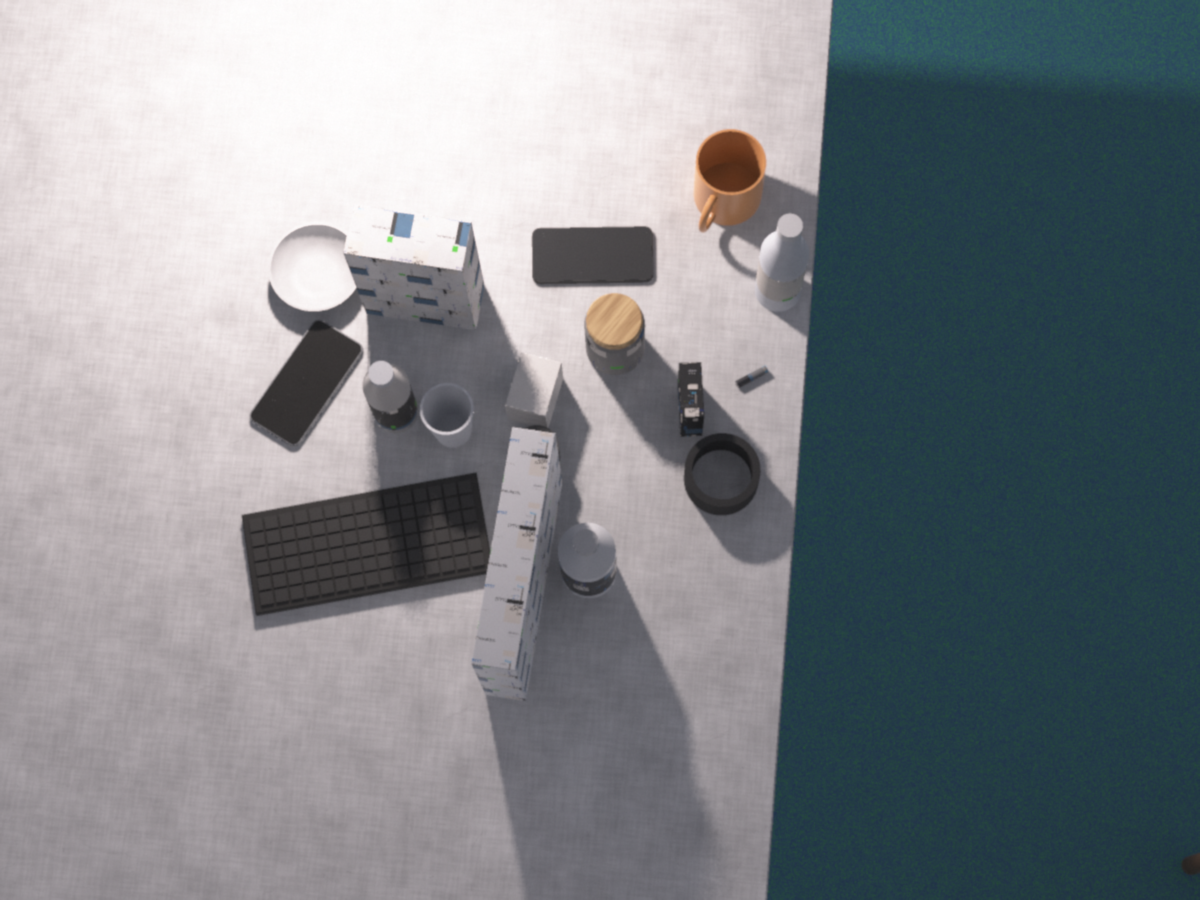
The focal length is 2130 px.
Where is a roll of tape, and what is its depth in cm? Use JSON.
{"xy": [725, 445], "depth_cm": 268.6}
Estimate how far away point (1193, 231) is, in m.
3.464
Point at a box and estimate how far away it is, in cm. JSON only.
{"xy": [415, 266], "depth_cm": 255.1}
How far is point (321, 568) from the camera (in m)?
2.661
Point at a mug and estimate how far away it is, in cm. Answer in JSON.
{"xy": [728, 178], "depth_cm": 280.1}
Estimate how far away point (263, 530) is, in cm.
267.8
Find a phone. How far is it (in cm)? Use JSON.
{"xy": [592, 255], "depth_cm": 277.2}
